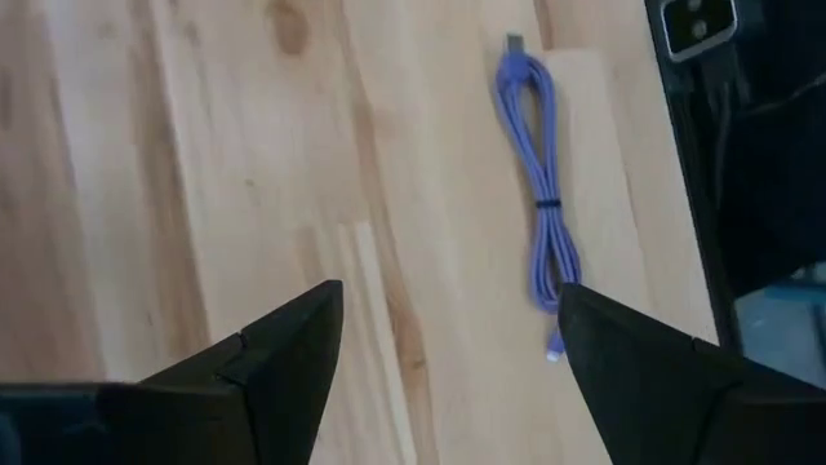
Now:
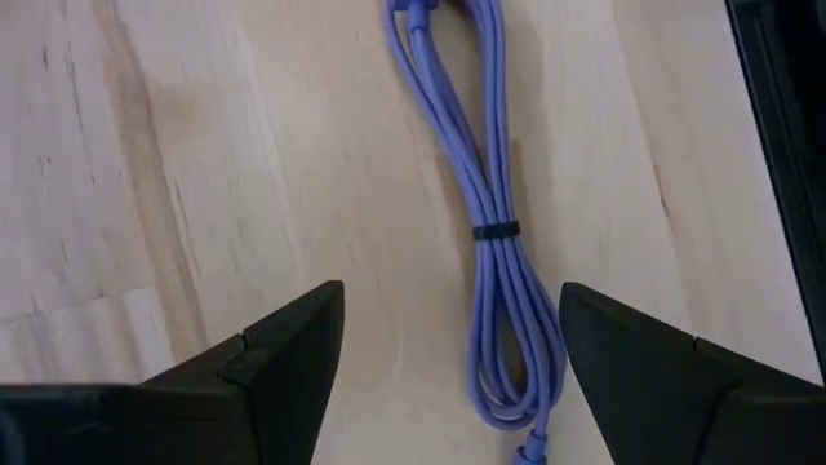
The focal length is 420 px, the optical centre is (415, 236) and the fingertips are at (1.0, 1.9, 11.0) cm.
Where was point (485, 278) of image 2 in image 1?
[543, 231]
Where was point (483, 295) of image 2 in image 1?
[541, 241]
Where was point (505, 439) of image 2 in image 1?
[545, 323]
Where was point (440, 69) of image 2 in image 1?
[523, 118]
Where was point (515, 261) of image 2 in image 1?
[558, 223]
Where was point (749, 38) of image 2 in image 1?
[677, 116]
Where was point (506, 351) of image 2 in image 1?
[551, 272]
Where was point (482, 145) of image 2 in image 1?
[541, 156]
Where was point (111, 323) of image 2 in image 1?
[346, 239]
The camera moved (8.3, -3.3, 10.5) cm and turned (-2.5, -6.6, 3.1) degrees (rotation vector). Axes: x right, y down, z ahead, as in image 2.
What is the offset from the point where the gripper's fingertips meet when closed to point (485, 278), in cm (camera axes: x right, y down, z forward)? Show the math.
Same point in image 1: (543, 231)
Lens distortion: small
With the camera's turn undone = (543, 231) rotated by (2.5, 6.6, -3.1) degrees = (597, 203)
Disparity in x = 597 − 485 = 112 px
Pixels from centre = 597 − 415 = 182 px
Depth = (focal length × move right − pixels from centre × move ahead) ÷ disparity = (420 × 8.3 − 182 × 10.5) ÷ 112 = (3486 − 1911) ÷ 112 = 1575 ÷ 112 = 14.1 cm
Right of the camera = (x − centre x) × depth ÷ focal length = (485 − 415) × 14.1 ÷ 420 = 2.4 cm
Down from the camera = (y − centre y) × depth ÷ focal length = (278 − 236) × 14.1 ÷ 420 = 1.4 cm
From the fingertips = (right, down, depth) − fingertips = (2.4, 1.4, 14.1) − (1.0, 1.9, 11.0) = (1.4, -0.5, 3.1) cm
Between the fingers? no
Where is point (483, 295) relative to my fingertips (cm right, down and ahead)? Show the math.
Same point in image 1: (541, 241)
Lens distortion: small
With the camera's turn undone = (541, 241) rotated by (2.5, 6.6, -3.1) degrees = (596, 214)
Disparity in x = 596 − 483 = 113 px
Pixels from centre = 596 − 415 = 181 px
Depth = (focal length × move right − pixels from centre × move ahead) ÷ disparity = (420 × 8.3 − 181 × 10.5) ÷ 113 = (3486 − 1900.5) ÷ 113 = 1585.5 ÷ 113 = 14.0 cm
Right of the camera = (x − centre x) × depth ÷ focal length = (483 − 415) × 14.0 ÷ 420 = 2.3 cm
Down from the camera = (y − centre y) × depth ÷ focal length = (295 − 236) × 14.0 ÷ 420 = 2.0 cm
From the fingertips = (right, down, depth) − fingertips = (2.3, 2.0, 14.0) − (1.0, 1.9, 11.0) = (1.3, 0.1, 3.0) cm
Between the fingers? no
